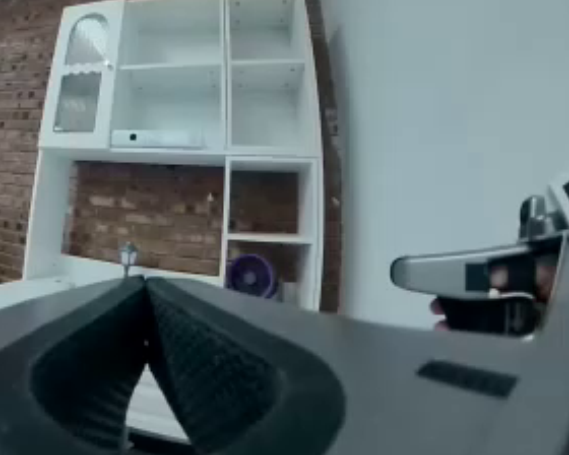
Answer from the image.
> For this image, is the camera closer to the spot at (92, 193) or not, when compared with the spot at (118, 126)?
no
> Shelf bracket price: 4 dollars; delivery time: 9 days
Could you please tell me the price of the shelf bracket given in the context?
4 dollars
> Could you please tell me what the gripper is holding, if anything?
Nothing; it appears empty
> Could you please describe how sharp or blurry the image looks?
Somewhat soft and blurry
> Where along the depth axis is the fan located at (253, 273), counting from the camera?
103.4 cm
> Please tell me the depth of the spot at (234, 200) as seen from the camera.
128.8 cm
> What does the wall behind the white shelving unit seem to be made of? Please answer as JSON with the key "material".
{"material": "brick"}
